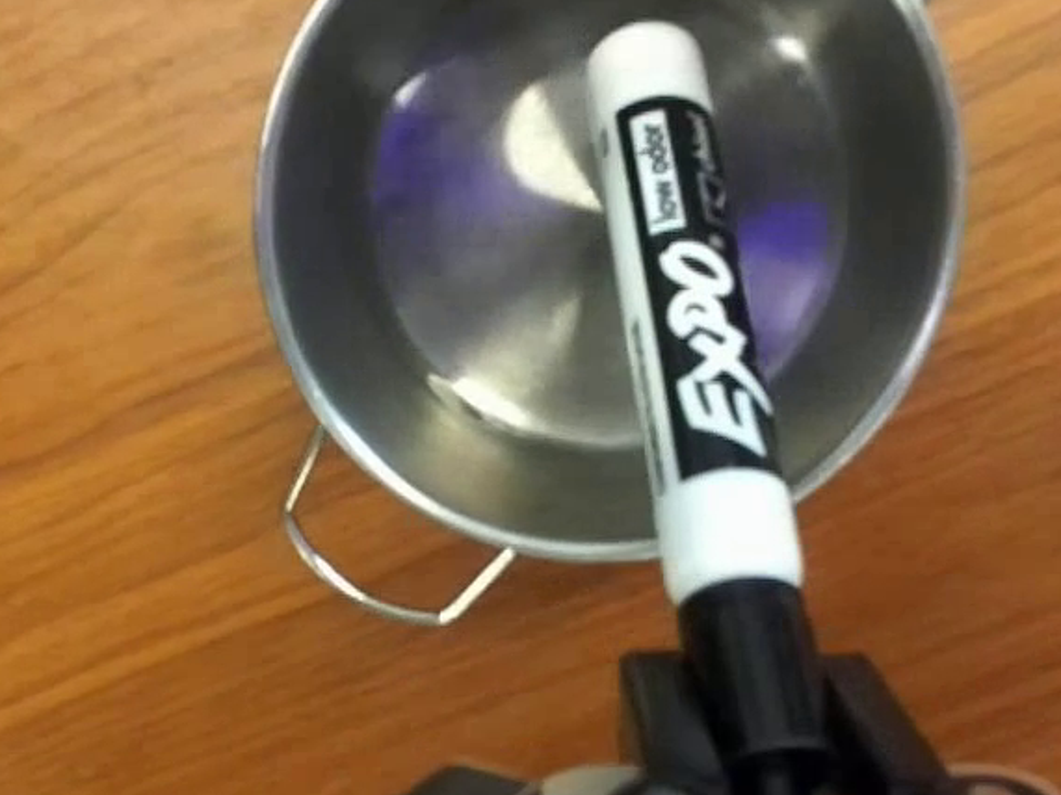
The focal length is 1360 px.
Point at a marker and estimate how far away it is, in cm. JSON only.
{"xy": [723, 502], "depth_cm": 16.7}
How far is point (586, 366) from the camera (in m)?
0.258
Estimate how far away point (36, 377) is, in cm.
27.6
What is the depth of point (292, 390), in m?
0.272
